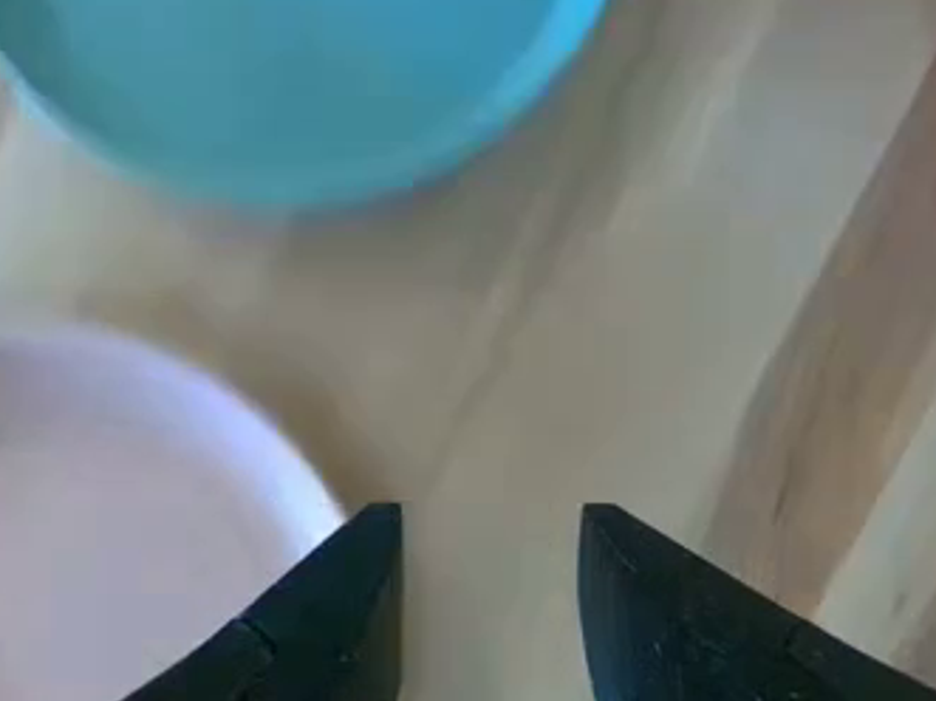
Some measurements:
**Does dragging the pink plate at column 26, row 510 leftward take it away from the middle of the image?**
yes

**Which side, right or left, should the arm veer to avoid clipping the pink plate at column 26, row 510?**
right

